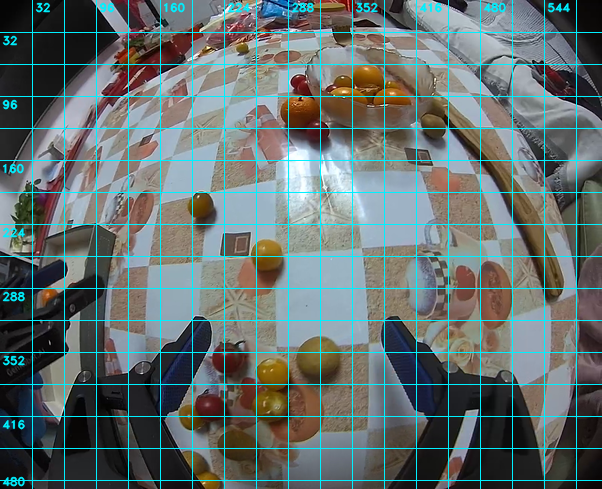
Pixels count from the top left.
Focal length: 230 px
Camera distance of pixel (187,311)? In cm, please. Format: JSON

{"answer_cm": 17.0}

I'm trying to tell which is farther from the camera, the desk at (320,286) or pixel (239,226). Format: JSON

{"answer": "pixel (239,226)"}

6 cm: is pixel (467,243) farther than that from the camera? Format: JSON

{"answer": true}

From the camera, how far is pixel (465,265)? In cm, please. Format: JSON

{"answer_cm": 14.0}

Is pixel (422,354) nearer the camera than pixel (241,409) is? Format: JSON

{"answer": true}

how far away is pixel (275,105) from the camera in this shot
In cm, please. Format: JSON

{"answer_cm": 21.6}

